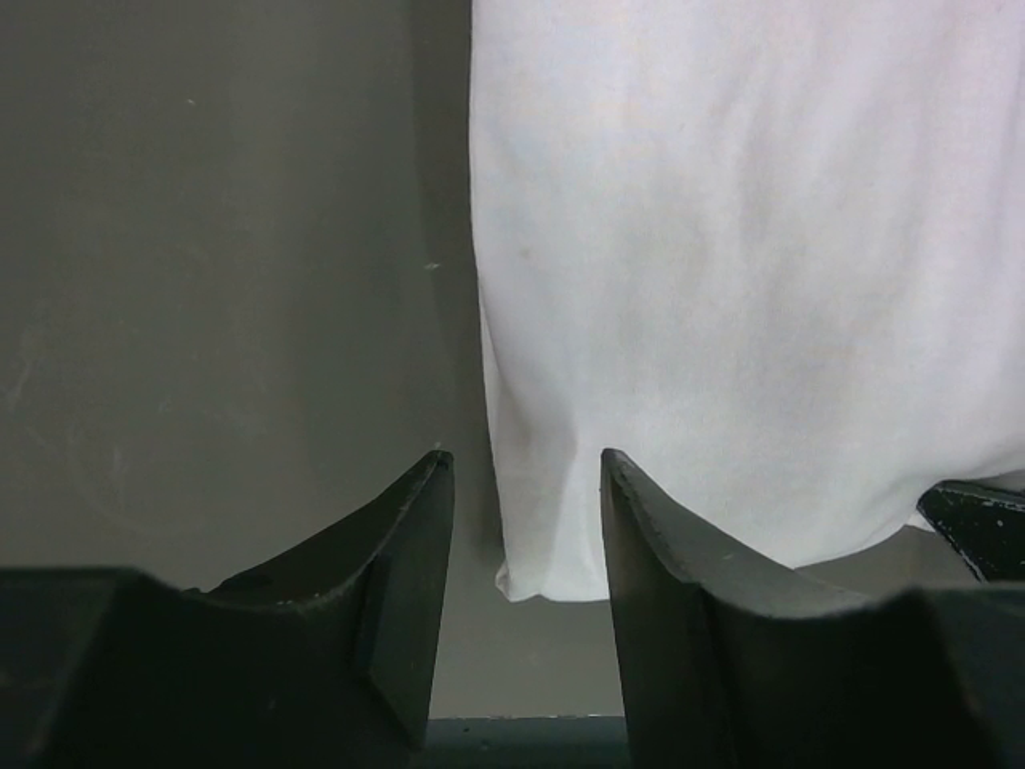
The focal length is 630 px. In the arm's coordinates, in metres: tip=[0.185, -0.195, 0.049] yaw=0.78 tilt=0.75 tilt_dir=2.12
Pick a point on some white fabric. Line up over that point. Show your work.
White fabric: pixel (748, 207)
Spot straight below the gripper: (510, 445)
Offset right in the picture: about 0.055 m
Offset up in the picture: about 0.061 m
Picture right, in the arm's axes = (cos(yaw), sin(yaw)) = (cos(0.78), sin(0.78)) = (0.711, 0.703)
Picture up, in the arm's axes = (-sin(yaw), cos(yaw)) = (-0.703, 0.711)
Move = offset right * picture right + offset up * picture up = 0.055 * (0.711, 0.703) + 0.061 * (-0.703, 0.711) = (-0.004, 0.082) m
Goal = tip + move = (0.185, -0.195) + (-0.004, 0.082) = (0.181, -0.113) m
Length of the move = sqrt((-0.004)^2 + 0.082^2) = 0.082 m
Lined up to begin with (within 0.02 m)? 0.082 >= 0.02, so no
